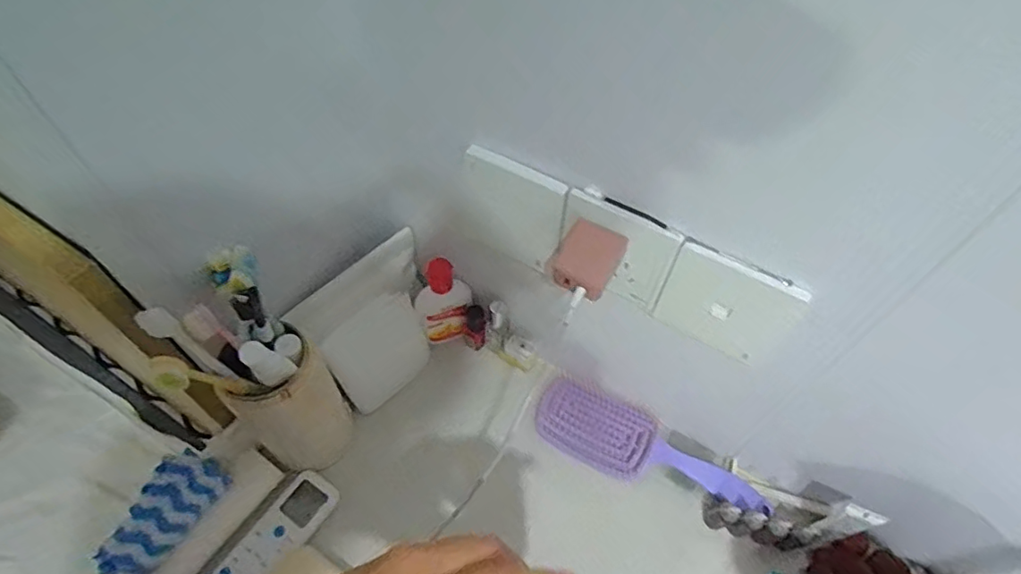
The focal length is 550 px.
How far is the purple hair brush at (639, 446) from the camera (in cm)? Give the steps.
Edge pixels: (539, 398), (771, 514)
Real span across the line of sight ≈ 24.9 cm
Span in pixels = √((771 − 539)² + (514 − 398)²) = 259 px
Distance from the camera = focal length × real span ÷ span in pixels = 550 × 24.9 ÷ 259 = 52.9 cm
